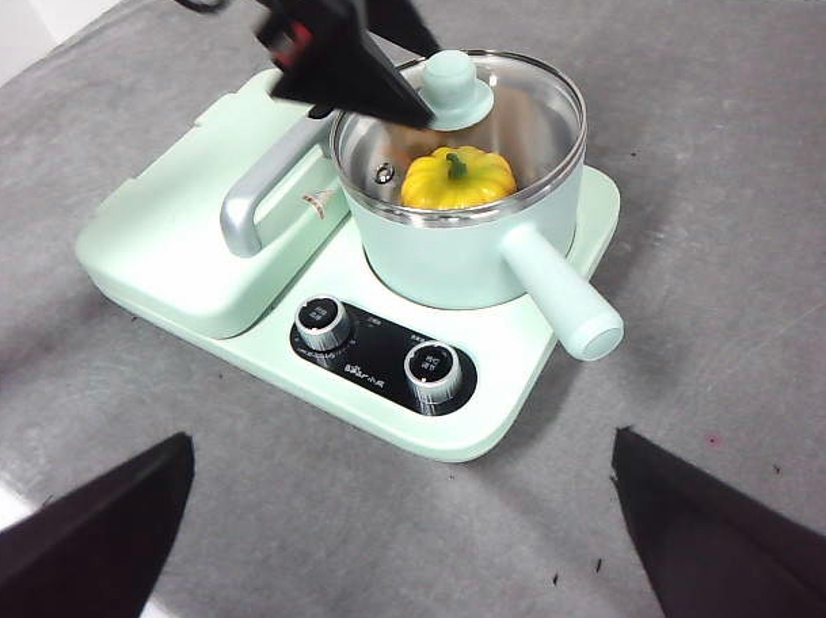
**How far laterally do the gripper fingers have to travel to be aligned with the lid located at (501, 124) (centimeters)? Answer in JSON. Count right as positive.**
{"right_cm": 6.5}

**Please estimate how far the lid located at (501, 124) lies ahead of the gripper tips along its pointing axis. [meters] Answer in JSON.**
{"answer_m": 0.318}

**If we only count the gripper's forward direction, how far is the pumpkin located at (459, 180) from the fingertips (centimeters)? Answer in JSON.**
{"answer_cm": 29.9}

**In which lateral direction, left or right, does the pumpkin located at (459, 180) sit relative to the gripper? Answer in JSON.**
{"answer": "right"}

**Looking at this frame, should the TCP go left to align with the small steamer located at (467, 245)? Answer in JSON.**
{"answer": false}

